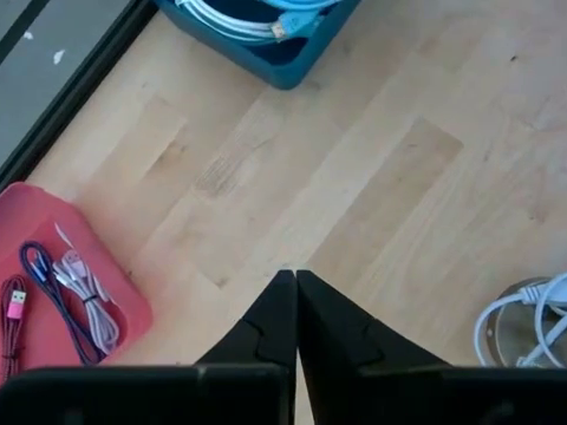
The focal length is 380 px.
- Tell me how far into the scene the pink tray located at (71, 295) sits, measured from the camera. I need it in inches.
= 14.8
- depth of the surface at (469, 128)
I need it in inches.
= 14.6
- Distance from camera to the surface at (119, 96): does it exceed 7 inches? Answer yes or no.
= yes
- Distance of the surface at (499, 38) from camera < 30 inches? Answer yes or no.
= yes
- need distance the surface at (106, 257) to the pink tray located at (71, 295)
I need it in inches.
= 2.2
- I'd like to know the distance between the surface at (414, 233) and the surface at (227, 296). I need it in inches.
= 7.3
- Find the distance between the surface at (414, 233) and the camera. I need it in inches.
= 14.2
